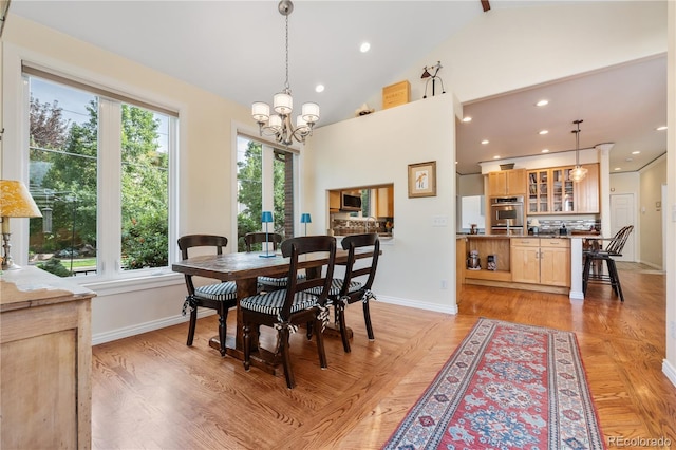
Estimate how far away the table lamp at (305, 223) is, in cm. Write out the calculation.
Opposite edges: (305, 212), (306, 235)
Real span ≈ 34.0 cm
Span in pixels = √((306 − 305)² + (235 − 212)²) = 23 px
Focal length ≈ 290 px
Depth = focal length × real span ÷ span in pixels = 290 × 34.0 ÷ 23 = 428.7 cm
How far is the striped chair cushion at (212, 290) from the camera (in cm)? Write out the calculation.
Opposite edges: (194, 295), (236, 289)
Real span ≈ 33.9 cm
Span in pixels = √((236 − 194)² + (295 − 289)²) = 42 px
Depth = focal length × real span ÷ span in pixels = 290 × 33.9 ÷ 42 = 234.1 cm
